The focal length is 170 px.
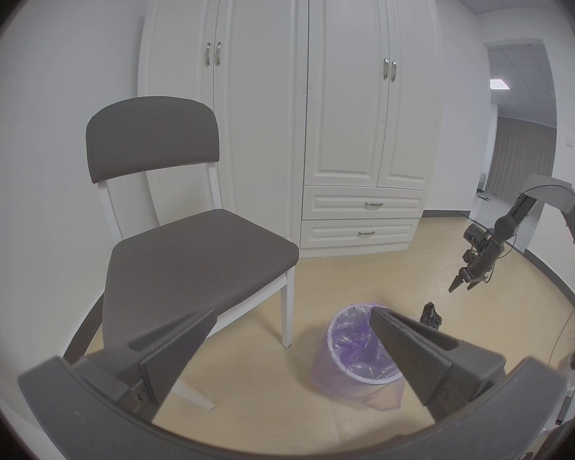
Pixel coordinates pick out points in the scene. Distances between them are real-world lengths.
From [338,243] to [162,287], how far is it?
2.980 ft

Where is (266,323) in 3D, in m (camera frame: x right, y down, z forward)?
(-0.086, 0.379, 0.649)

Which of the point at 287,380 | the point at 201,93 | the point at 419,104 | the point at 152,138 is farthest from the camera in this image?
the point at 419,104

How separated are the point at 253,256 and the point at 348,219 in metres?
0.714

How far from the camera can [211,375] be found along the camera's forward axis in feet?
1.462

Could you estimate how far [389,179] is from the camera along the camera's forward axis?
2.693ft

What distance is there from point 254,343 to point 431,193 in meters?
2.053

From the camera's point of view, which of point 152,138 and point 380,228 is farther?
point 380,228

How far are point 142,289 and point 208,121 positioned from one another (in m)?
0.486

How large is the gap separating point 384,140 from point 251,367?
3.647 ft

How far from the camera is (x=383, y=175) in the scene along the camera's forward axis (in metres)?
0.809

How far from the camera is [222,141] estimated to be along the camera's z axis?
680 millimetres

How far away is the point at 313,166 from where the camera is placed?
0.768 metres

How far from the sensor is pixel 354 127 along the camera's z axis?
0.690 meters

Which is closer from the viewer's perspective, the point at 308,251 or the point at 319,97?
the point at 319,97

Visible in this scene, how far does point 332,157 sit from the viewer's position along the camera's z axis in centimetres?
75.4

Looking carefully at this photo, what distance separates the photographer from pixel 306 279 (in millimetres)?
878

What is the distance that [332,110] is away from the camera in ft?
2.128

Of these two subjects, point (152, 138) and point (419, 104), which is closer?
point (152, 138)

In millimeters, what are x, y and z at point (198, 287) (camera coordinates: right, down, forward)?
(-144, 94, 254)

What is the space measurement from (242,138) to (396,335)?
80.1 centimetres

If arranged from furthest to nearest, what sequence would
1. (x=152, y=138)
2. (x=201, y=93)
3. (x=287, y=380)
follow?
(x=201, y=93) → (x=287, y=380) → (x=152, y=138)

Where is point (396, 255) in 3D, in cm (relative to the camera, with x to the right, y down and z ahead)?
(73.0, 17.7, 103.8)
